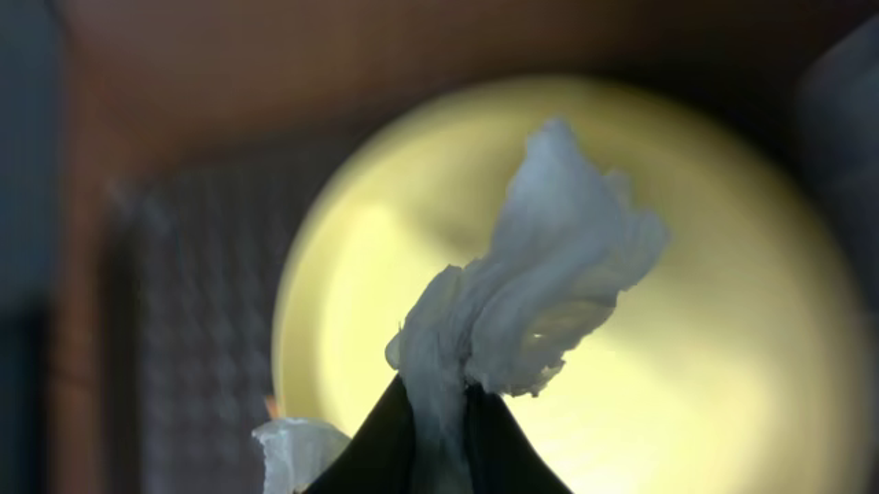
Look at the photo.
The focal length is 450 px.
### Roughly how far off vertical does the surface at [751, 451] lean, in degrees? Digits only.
79

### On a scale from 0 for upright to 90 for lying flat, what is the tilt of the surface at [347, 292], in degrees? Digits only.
74

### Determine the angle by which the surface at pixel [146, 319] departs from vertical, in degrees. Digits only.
88

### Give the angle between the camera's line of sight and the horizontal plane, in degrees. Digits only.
75

